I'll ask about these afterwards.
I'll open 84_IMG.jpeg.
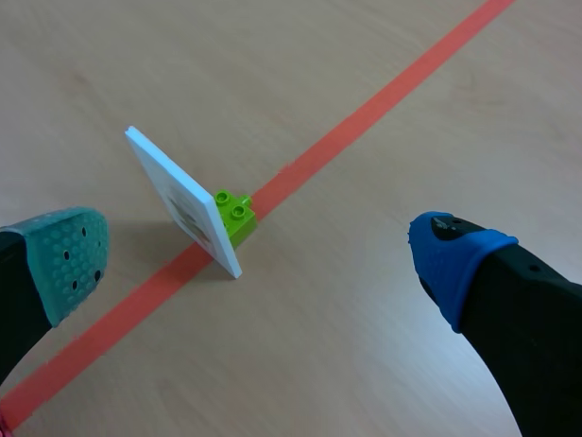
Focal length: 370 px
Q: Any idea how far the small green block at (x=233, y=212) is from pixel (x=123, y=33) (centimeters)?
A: 25.8cm.
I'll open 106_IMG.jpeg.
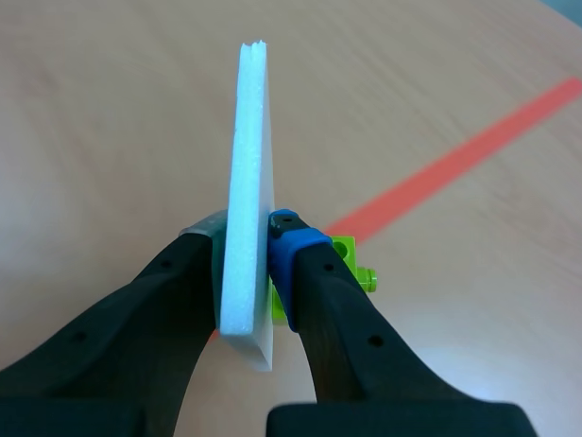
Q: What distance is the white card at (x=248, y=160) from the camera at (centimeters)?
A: 9.5cm.
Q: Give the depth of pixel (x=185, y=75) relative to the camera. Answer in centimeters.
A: 29.6cm.
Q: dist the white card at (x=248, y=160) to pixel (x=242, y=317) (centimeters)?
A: 3.9cm.
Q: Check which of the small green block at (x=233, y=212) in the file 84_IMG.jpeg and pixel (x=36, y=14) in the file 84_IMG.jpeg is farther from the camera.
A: Pixel (x=36, y=14) in the file 84_IMG.jpeg.
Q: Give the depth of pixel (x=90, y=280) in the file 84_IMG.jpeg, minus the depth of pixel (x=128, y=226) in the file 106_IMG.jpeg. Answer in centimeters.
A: -11.4cm.
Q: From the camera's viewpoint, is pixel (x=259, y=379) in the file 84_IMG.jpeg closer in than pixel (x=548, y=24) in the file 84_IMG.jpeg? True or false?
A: True.
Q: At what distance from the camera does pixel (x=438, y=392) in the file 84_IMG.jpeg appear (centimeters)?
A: 21.7cm.
